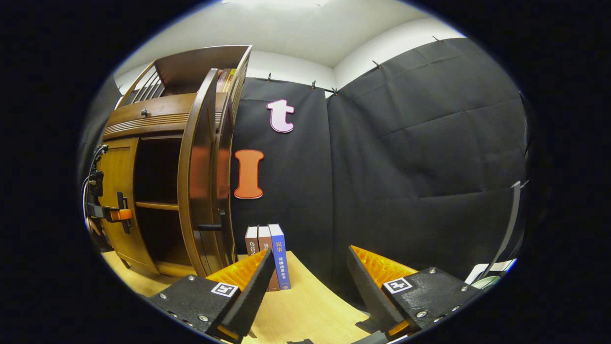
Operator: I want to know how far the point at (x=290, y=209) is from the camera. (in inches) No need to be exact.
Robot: Approximately 38 in
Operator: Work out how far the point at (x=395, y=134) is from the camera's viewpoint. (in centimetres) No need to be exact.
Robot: Approximately 69 cm
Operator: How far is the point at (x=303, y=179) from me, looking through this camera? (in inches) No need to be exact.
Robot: Approximately 40 in
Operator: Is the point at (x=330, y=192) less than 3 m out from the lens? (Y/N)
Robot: Y
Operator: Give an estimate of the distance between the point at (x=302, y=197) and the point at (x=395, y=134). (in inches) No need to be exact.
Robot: Approximately 27 in
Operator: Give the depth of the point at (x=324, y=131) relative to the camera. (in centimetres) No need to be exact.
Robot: Approximately 112 cm
